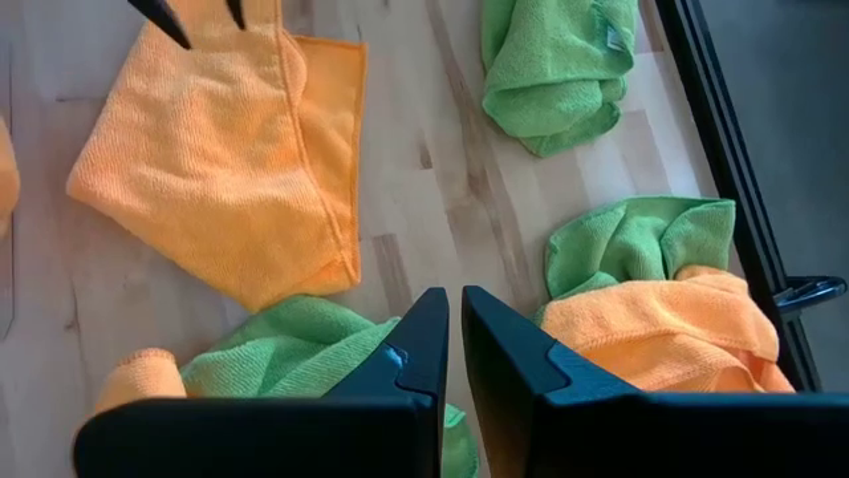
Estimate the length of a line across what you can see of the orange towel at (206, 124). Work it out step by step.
Actual size ≈ 18.5 cm
Edge pixels: (118, 78), (356, 204)
Size in the image = sqrt((356 - 118)^2 + (204 - 78)^2) = 269 px
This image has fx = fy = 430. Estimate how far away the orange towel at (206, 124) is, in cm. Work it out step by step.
Depth = focal length * actual size / size in the image = 430 * 18.5 / 269 = 29.6 cm
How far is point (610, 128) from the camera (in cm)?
38.1
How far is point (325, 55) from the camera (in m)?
0.338
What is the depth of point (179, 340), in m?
0.290
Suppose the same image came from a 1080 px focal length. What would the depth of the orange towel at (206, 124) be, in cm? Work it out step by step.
Depth = focal length * actual size / size in the image = 1080 * 18.5 / 269 = 74.3 cm
